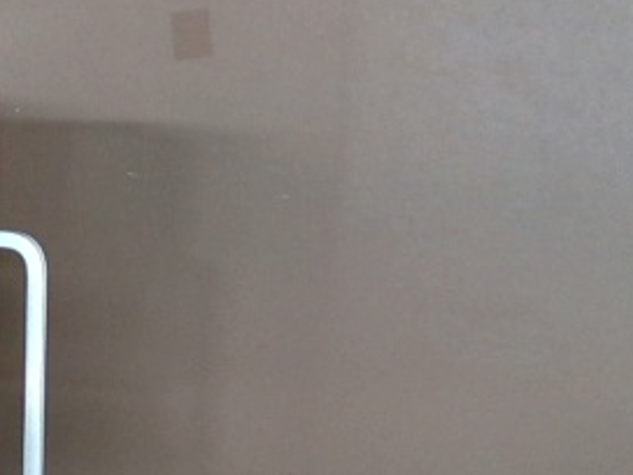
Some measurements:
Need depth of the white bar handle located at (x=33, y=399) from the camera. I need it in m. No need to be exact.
0.41
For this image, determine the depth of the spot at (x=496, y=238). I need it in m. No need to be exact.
0.58
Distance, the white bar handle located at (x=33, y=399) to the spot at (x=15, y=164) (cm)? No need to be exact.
19
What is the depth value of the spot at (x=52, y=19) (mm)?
537
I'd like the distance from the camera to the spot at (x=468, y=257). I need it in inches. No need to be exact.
23
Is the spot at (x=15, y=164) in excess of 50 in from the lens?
no
